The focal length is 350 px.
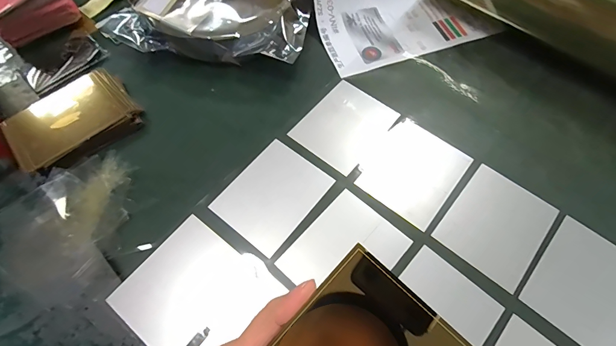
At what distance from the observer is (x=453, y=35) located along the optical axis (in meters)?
0.433

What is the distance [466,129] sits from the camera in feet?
1.211

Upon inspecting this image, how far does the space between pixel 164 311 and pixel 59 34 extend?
376mm

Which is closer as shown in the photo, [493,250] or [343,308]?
[493,250]

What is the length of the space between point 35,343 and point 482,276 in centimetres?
115.7

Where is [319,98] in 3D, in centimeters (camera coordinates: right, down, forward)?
(1.3, -8.4, 39.1)

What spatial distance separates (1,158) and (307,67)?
1.240 m

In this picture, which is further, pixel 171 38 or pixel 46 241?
pixel 171 38

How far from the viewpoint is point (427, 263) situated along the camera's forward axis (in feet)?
1.006

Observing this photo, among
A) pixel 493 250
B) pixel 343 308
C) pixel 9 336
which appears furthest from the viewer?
pixel 9 336

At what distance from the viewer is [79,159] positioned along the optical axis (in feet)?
1.131

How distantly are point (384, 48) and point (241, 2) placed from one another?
0.180m

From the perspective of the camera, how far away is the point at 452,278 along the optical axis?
30.2 centimetres

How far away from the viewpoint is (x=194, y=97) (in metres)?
0.392

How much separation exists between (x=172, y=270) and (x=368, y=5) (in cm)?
39.3

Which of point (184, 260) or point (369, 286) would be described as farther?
point (369, 286)

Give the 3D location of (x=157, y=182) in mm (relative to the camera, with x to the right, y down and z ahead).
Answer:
(-150, 9, 345)

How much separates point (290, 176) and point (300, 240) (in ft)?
0.260

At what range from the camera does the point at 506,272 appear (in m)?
0.303

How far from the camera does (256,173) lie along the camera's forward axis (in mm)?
356

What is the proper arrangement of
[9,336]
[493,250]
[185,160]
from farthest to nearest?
[9,336], [185,160], [493,250]

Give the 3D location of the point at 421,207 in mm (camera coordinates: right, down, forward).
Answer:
(108, 33, 331)

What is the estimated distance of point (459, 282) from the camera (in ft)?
0.985
